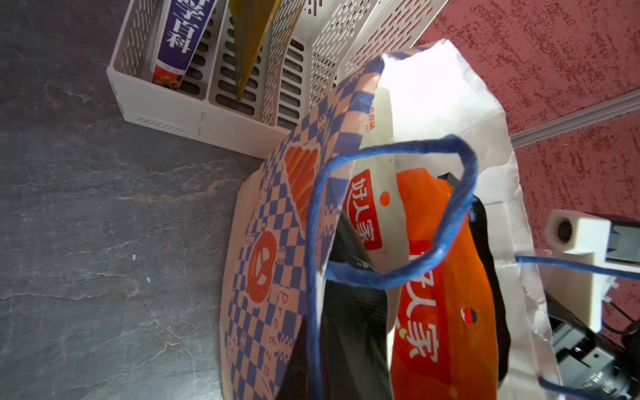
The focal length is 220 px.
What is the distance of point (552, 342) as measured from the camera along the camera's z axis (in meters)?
0.164

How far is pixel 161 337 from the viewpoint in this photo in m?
0.255

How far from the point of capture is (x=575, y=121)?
61.4 centimetres

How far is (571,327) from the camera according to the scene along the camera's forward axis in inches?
6.30

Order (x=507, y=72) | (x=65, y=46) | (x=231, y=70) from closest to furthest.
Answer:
(x=65, y=46)
(x=231, y=70)
(x=507, y=72)

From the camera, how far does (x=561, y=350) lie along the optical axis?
166 mm

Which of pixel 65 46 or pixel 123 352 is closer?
pixel 123 352

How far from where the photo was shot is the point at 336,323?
0.099 meters

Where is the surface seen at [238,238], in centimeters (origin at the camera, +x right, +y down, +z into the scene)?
(-9.6, 4.6, 27.2)

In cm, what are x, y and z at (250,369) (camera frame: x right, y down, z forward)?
(-4.2, 9.9, 13.9)

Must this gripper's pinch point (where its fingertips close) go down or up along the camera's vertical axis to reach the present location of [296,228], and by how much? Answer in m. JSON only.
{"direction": "up", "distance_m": 0.034}

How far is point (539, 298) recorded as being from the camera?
173mm

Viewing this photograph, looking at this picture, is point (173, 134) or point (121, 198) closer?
point (121, 198)

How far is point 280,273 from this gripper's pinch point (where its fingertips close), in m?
0.046

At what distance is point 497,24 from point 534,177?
494 millimetres

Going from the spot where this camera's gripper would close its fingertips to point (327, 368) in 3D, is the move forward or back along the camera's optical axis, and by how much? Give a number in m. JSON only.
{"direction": "back", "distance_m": 0.030}

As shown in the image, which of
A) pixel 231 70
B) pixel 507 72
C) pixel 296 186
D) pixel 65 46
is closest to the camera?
pixel 296 186

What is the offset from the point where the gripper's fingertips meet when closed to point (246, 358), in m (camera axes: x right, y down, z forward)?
(-0.046, 0.048, 0.051)

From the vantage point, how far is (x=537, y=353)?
16.8 cm

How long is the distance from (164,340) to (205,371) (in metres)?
0.060

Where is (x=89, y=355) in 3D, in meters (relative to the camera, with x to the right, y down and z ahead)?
(-0.228, 0.147, 0.224)

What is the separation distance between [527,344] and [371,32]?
0.460 metres

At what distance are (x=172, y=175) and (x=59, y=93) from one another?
135 mm

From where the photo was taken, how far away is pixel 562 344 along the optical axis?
6.41 inches

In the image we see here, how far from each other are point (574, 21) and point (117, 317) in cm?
80.0

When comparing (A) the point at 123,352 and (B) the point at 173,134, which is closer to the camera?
(A) the point at 123,352

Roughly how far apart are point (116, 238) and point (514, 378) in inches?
15.55
